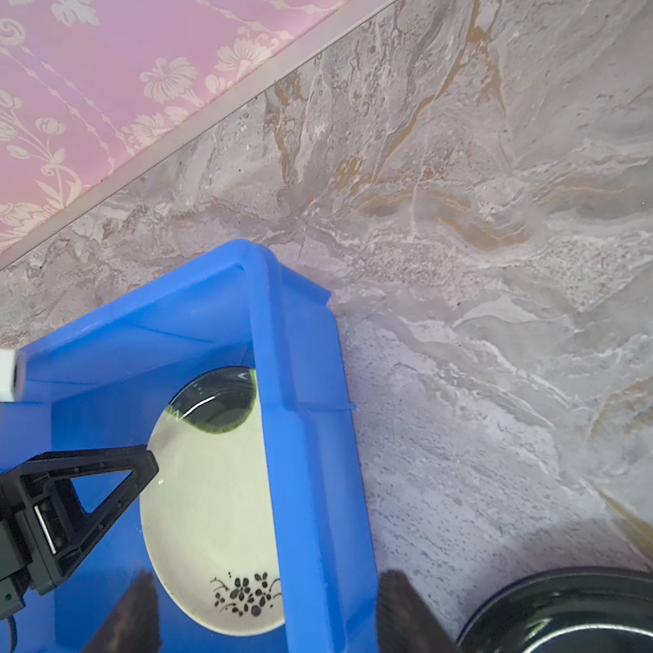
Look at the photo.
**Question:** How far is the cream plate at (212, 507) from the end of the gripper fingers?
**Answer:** ~22.4cm

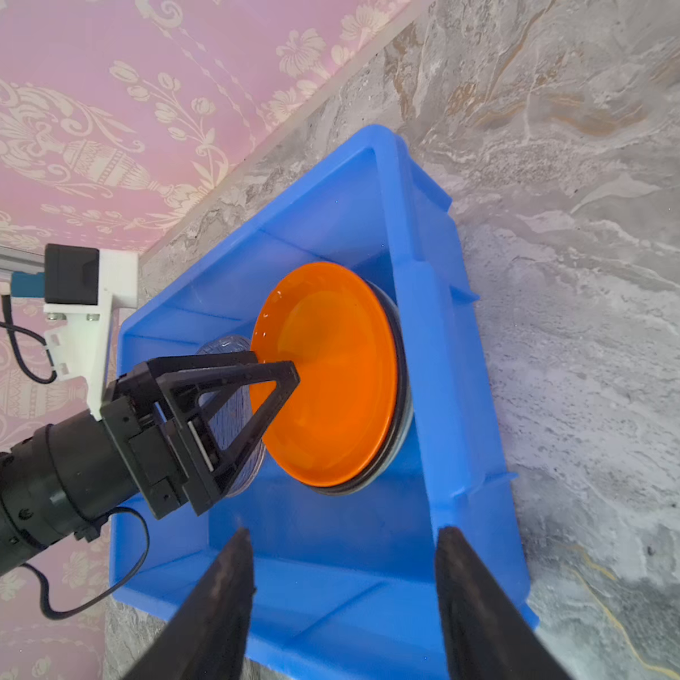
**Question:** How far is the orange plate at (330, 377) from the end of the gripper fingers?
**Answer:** ~18.5cm

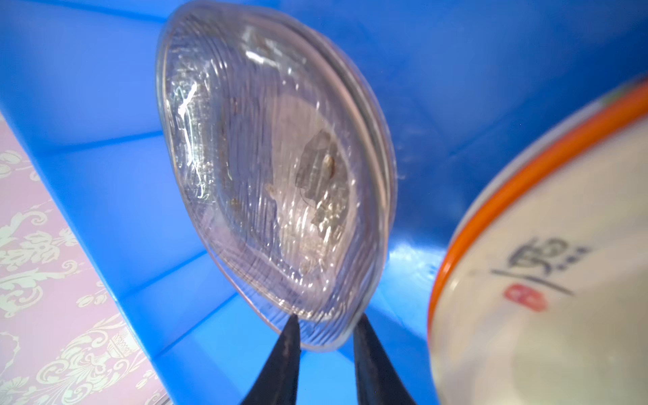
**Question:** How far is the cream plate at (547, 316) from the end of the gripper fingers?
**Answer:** ~7.1cm

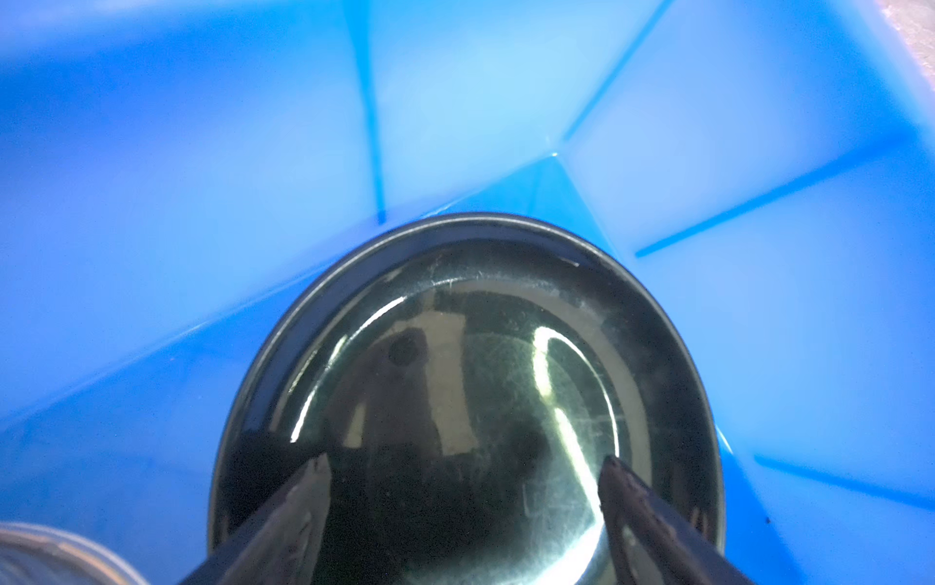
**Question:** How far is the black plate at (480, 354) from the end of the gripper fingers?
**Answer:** ~3.3cm

